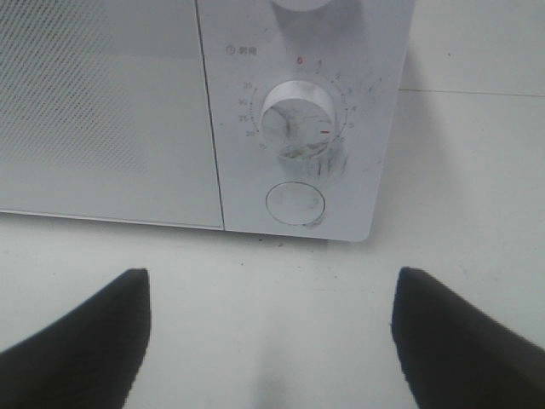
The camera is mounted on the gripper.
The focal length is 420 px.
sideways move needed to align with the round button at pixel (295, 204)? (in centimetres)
1.7 centimetres right.

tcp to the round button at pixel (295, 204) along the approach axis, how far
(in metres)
0.135 metres.

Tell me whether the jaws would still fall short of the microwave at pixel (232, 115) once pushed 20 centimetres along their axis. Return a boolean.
False

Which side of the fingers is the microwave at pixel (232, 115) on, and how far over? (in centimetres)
1.9 centimetres left.

